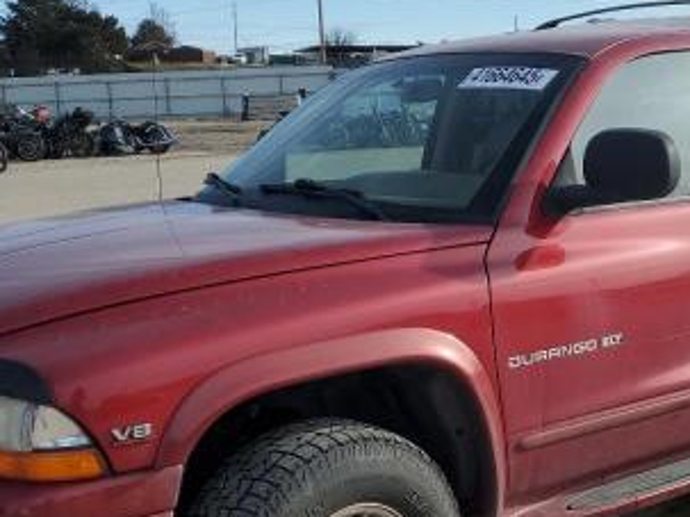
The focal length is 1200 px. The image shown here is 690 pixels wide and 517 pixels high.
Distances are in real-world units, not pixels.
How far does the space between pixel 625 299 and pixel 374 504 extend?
1.03 m

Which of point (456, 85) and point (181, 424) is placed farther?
point (456, 85)

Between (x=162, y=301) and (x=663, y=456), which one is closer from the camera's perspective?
(x=162, y=301)

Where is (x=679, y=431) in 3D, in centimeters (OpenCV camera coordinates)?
(108, 56, 379)

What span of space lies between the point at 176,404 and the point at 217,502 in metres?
0.29

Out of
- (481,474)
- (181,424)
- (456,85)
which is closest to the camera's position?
(181,424)

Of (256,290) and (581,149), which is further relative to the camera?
(581,149)

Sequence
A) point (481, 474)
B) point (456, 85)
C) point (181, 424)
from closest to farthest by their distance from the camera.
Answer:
point (181, 424) < point (481, 474) < point (456, 85)

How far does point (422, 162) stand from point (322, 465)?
126 centimetres

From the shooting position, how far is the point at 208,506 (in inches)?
116

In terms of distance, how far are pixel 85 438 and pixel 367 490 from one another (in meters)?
0.74

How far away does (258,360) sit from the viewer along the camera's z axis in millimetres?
2911

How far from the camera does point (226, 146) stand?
35840 millimetres

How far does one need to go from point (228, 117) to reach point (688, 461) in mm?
57618

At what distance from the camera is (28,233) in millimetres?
3838

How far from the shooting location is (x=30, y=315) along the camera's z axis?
9.54ft

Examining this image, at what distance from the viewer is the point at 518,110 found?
12.2 ft

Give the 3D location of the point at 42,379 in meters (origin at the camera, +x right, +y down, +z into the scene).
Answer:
(-0.68, 0.27, 2.75)

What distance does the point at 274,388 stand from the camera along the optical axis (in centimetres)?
294

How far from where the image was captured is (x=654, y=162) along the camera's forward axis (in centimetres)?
336

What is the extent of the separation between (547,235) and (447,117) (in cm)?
69

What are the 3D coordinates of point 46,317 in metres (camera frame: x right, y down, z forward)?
(-0.71, 0.14, 2.90)

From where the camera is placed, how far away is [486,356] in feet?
10.7
